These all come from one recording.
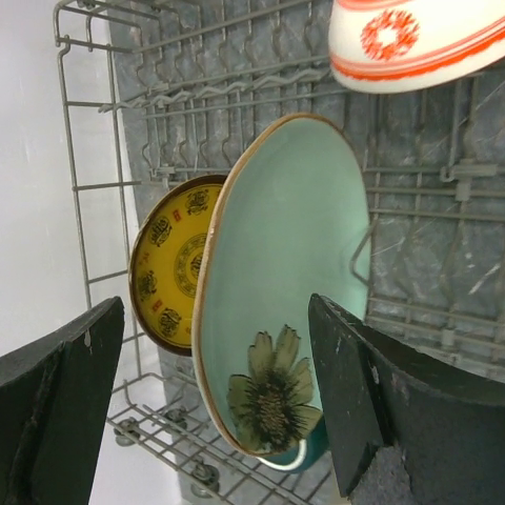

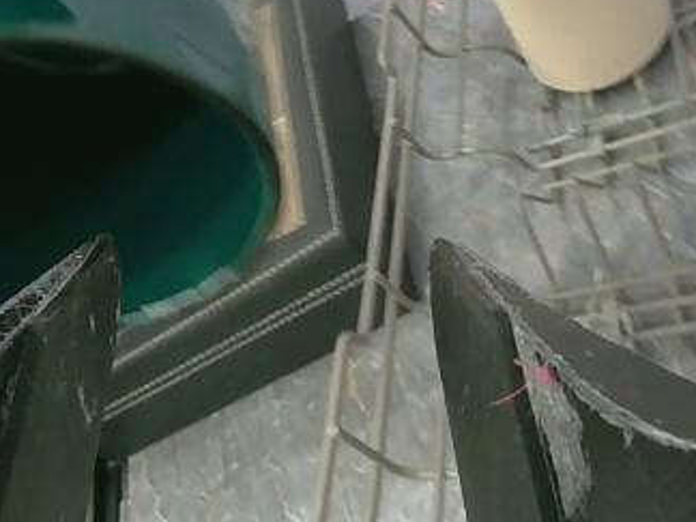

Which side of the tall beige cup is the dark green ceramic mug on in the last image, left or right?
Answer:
left
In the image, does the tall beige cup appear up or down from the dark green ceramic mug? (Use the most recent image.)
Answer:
up
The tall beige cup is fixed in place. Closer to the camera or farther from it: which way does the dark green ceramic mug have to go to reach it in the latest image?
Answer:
farther
